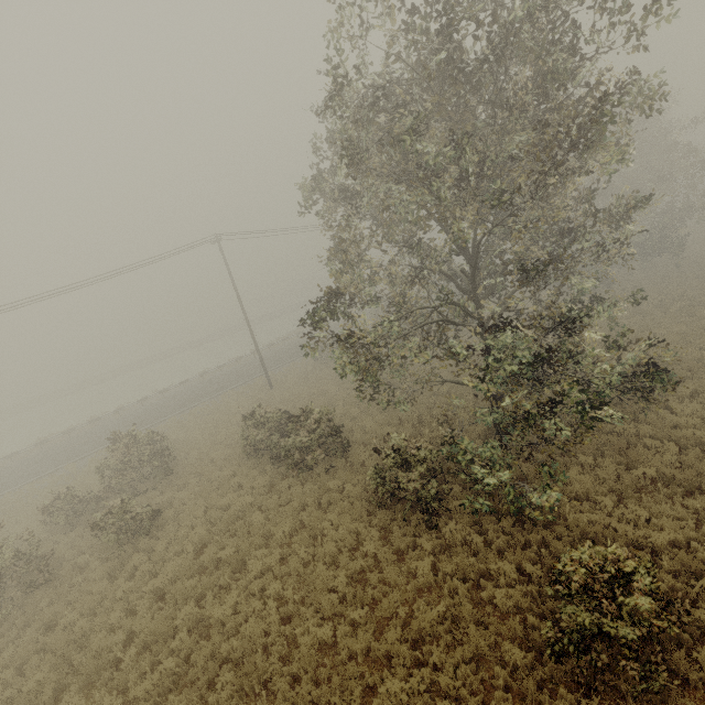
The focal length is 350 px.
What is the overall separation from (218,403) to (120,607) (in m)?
18.0

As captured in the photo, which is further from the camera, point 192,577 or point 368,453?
point 368,453

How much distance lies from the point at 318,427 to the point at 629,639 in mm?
11848

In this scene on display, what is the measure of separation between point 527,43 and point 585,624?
10.8m

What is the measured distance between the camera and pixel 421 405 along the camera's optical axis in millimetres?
18641

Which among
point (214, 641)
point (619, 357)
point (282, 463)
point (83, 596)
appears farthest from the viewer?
point (282, 463)

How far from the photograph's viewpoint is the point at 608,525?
9.62 meters

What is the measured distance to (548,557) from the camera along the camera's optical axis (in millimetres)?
9305

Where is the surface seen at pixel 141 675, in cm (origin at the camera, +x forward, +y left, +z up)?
(932, 558, -855)

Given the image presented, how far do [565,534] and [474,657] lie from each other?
4071 millimetres

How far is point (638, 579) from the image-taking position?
6.29 metres

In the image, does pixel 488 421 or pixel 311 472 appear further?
pixel 311 472

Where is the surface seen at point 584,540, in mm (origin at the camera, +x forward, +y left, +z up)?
(9500, -6249, -5062)

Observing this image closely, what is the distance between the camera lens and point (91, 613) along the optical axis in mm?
11859

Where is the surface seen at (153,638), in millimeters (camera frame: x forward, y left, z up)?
(9953, 5614, -8071)

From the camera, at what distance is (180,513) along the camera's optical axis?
1603 cm

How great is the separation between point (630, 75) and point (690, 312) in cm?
1842

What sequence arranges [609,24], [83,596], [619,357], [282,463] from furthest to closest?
[282,463], [83,596], [619,357], [609,24]

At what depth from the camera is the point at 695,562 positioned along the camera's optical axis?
25.1 ft

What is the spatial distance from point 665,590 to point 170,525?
16185mm

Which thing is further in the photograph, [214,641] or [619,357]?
[619,357]
